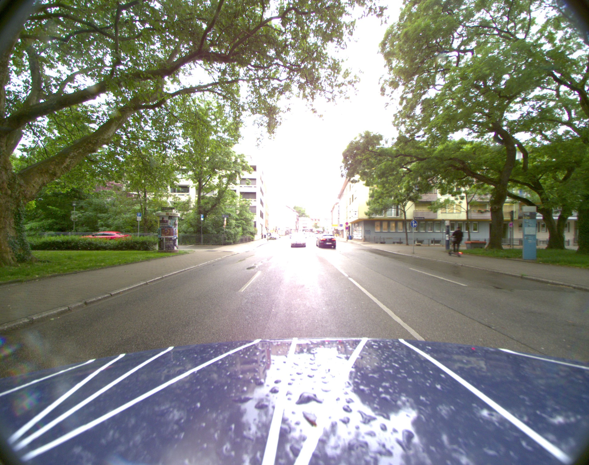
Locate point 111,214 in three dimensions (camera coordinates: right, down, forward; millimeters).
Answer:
(-22547, -2514, 25252)

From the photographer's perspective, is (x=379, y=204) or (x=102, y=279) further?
(x=379, y=204)

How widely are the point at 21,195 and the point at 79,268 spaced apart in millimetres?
3039

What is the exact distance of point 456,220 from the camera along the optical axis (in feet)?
115

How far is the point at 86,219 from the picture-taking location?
24.1 m

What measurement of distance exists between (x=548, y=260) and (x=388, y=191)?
12774 mm

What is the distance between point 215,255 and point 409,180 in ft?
66.0

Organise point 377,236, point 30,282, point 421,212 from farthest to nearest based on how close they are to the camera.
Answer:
point 421,212
point 377,236
point 30,282

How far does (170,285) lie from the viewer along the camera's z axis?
7.10 meters

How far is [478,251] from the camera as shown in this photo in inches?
563

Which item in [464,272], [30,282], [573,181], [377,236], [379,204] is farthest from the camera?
[377,236]

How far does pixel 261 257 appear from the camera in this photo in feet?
47.7

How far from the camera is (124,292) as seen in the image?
593 cm

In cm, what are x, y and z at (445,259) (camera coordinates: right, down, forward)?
(925, 150, 1276)

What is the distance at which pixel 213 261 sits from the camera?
11995 mm

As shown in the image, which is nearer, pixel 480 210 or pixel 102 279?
pixel 102 279

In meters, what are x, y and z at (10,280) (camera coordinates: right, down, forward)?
(-8.36, 1.33, 6.07)

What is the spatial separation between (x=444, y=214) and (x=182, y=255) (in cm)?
3804

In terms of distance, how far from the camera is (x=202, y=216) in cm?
2373

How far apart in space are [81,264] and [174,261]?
368 centimetres

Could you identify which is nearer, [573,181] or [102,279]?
[102,279]

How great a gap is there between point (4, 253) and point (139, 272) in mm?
3715

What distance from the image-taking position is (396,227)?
1372 inches
